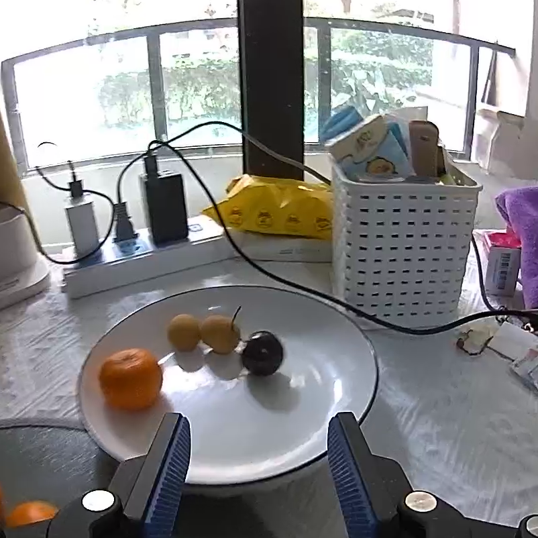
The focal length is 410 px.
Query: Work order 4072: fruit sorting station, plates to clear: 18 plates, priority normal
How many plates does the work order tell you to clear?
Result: 18 plates
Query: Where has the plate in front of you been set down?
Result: On a pale covered table by a window
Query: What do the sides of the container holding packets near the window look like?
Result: They are covered in rows of small slot-shaped holes.
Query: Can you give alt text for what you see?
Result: A robot gripper reaches toward a white plate of fruit on a table by a window.
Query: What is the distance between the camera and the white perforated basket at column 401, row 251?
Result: 0.268m.
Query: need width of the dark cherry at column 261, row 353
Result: 0.027m.
